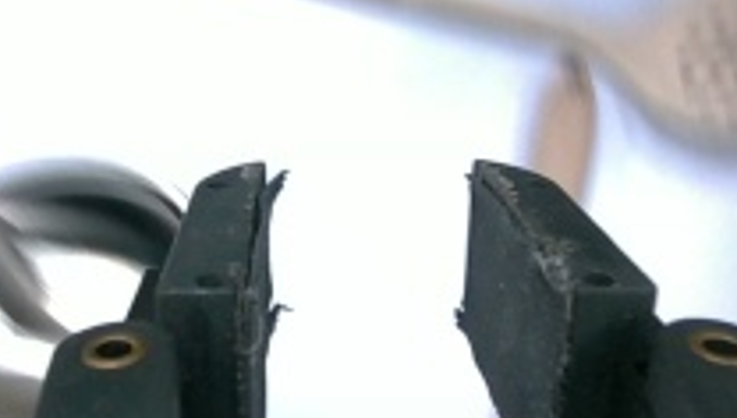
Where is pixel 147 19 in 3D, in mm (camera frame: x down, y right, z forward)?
(-95, -111, 373)

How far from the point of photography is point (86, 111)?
13.44 inches

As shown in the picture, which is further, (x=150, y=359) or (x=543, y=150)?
(x=543, y=150)

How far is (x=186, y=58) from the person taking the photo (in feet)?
1.181

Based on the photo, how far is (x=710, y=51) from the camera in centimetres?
34.7

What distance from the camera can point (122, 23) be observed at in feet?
1.219

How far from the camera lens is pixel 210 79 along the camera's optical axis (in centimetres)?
35.3

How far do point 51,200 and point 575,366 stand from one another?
0.279 metres

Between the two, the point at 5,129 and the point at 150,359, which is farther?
the point at 5,129

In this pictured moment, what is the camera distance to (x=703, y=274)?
30.9 cm

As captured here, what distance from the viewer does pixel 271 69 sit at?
14.11 inches

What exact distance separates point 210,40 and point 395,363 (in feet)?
0.596

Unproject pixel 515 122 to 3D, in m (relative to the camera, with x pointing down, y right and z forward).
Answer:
(-0.039, 0.065, 0.348)

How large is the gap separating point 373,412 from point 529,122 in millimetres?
149

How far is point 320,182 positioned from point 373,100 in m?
0.051

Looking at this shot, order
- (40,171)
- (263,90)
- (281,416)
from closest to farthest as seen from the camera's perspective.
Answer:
(281,416) < (40,171) < (263,90)

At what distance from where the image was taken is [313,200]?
0.322 metres

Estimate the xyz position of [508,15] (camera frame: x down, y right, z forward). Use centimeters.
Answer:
(-9.2, 6.5, 36.7)

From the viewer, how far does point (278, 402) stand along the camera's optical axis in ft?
0.907

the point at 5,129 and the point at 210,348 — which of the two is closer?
the point at 210,348

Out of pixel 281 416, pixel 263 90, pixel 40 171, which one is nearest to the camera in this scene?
pixel 281 416

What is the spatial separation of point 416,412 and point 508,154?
0.401ft

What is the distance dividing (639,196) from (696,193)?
0.024 meters
